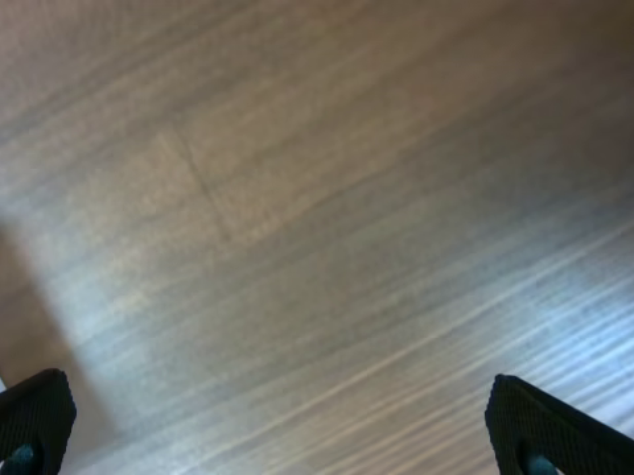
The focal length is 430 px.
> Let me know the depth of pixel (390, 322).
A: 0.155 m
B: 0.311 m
B
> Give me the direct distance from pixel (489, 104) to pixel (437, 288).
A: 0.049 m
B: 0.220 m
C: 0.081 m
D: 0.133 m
D
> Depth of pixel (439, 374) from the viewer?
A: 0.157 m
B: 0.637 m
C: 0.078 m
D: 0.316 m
D
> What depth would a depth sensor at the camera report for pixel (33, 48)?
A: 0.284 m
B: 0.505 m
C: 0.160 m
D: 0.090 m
A
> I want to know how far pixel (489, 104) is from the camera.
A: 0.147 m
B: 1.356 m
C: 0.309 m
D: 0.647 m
C
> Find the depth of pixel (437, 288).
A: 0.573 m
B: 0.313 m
B
